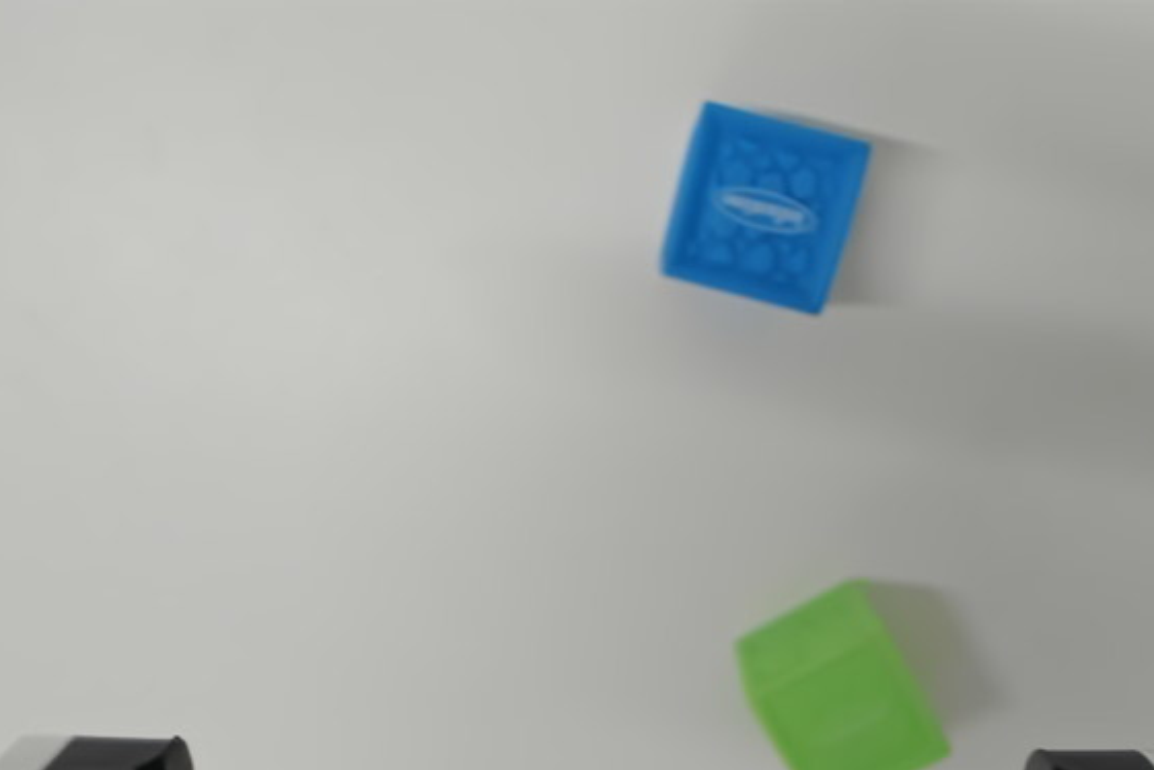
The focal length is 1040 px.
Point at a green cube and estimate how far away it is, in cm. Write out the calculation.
Pixel: (834, 694)
Edges: (770, 735), (904, 664)
Size in the image = √((904 − 770)² + (735 − 664)²) = 152 px
Actual size ≈ 5.3 cm
Depth = focal length × actual size ÷ size in the image = 1040 × 5.3 ÷ 152 = 36.3 cm
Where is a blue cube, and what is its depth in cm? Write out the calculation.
Pixel: (770, 186)
Edges: (742, 293), (787, 121)
Size in the image = √((787 − 742)² + (293 − 121)²) = 178 px
Actual size ≈ 5.3 cm
Depth = focal length × actual size ÷ size in the image = 1040 × 5.3 ÷ 178 = 31.0 cm
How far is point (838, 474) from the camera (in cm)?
39.8
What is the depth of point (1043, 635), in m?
0.411
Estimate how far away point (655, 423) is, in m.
0.395
